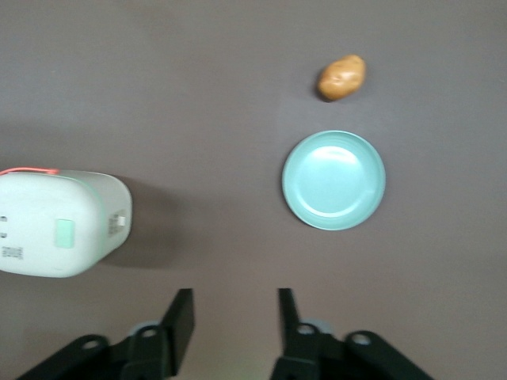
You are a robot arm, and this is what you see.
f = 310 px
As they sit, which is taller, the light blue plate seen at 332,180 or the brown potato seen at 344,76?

The brown potato.

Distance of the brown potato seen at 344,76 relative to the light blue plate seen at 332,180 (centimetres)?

Approximately 19.7 cm.

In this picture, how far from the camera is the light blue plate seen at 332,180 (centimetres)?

Approximately 61.6 cm.

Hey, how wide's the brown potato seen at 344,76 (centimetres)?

Approximately 6.7 cm.

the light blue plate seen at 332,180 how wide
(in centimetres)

Approximately 20.4 cm.

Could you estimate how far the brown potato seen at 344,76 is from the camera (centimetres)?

Approximately 55.4 cm.

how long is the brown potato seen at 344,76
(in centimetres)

Approximately 9.5 cm.

